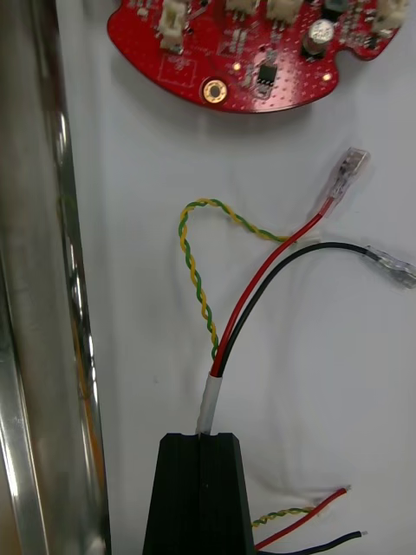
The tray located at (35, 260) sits 10.9 centimeters from the camera.
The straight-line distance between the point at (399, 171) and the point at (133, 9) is 9.4 centimeters.
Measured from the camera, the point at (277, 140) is 11.1 centimeters away.
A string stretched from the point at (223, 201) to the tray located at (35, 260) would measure 6.4 centimeters.
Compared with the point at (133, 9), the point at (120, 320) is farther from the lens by 4.0 centimeters.
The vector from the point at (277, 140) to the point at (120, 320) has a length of 8.5 centimeters.
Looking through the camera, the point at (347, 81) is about 10.5 centimeters away.
